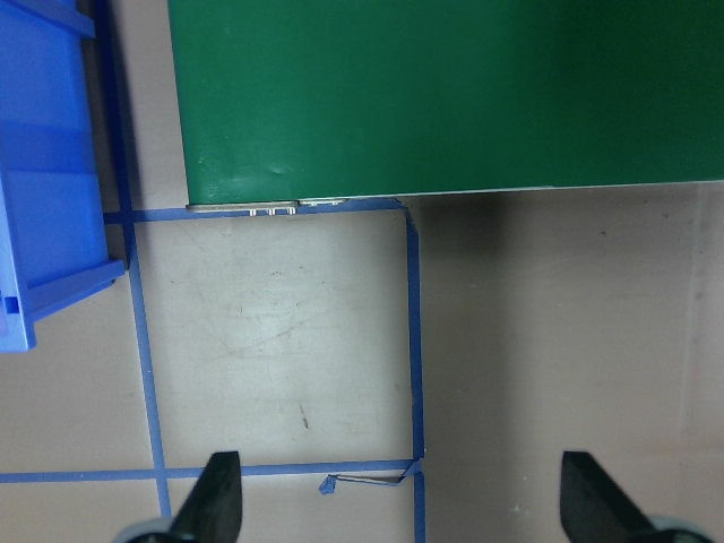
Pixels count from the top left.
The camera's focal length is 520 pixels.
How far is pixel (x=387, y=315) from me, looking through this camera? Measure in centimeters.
46
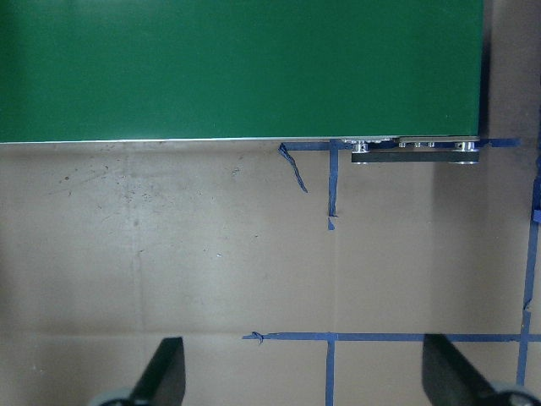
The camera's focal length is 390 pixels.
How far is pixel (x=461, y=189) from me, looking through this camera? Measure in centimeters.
47
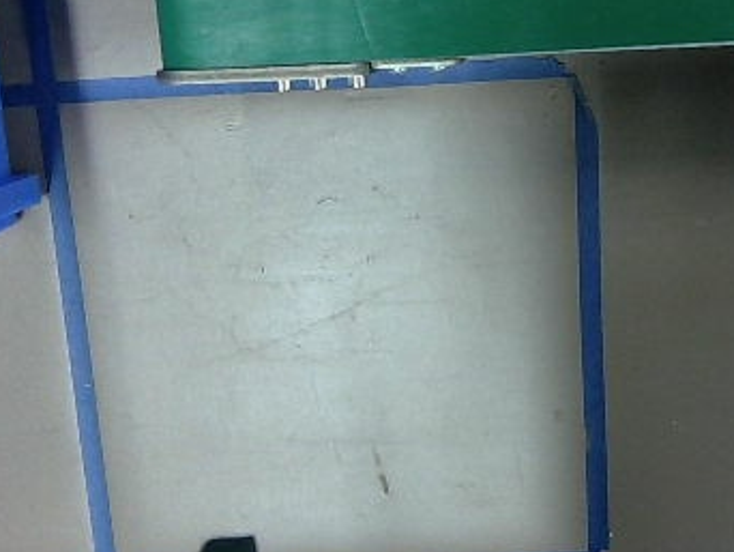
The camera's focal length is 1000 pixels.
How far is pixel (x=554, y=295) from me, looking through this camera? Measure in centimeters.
45
